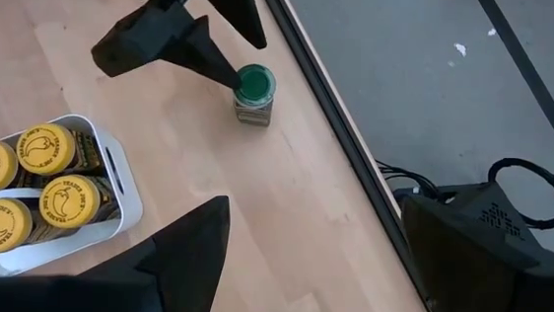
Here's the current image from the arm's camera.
[request] Estimate depth: pixel (x=241, y=21).
A: 50.8 cm
B: 29.3 cm
[reply] B
[request] Distance between pixel (x=219, y=158) and pixel (x=353, y=3) please
A: 58.5 cm
B: 28.6 cm
C: 244.3 cm
D: 119.5 cm
[reply] D
[request] which one closer to camera, pixel (x=441, y=249) or pixel (x=485, y=57)?
A: pixel (x=485, y=57)
B: pixel (x=441, y=249)
[reply] B
[request] What's the camera depth reading for pixel (x=299, y=270)?
A: 41.1 cm
B: 74.8 cm
[reply] A
[request] Which one is deeper in the image, pixel (x=219, y=158) or pixel (x=391, y=102)?
A: pixel (x=219, y=158)
B: pixel (x=391, y=102)
[reply] B
[request] depth from camera for pixel (x=353, y=3)
A: 459.1 cm
B: 848.9 cm
C: 134.3 cm
D: 248.3 cm
[reply] C
[request] What is the direct line distance between pixel (x=241, y=21) and pixel (x=299, y=270)?
A: 30.1 cm
B: 42.5 cm
[reply] A
